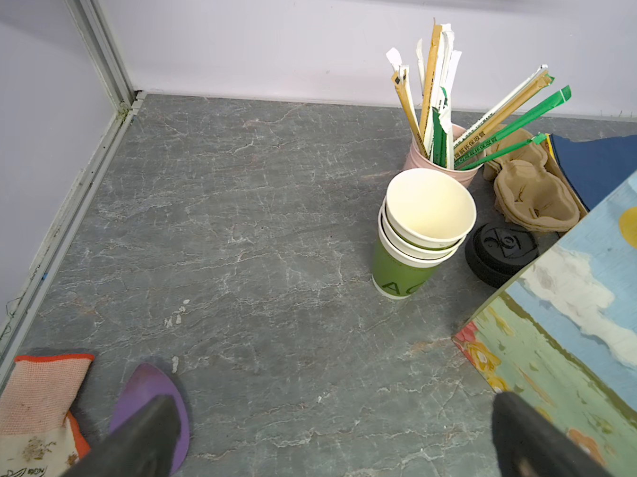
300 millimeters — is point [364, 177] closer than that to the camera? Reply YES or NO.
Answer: NO
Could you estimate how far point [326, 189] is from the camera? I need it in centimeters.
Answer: ~50.9 centimeters
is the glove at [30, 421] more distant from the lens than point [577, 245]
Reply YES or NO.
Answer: YES
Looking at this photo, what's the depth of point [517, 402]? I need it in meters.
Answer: ~0.085 meters
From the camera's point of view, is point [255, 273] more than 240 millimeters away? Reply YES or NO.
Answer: YES
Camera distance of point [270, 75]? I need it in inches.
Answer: ~24.8 inches
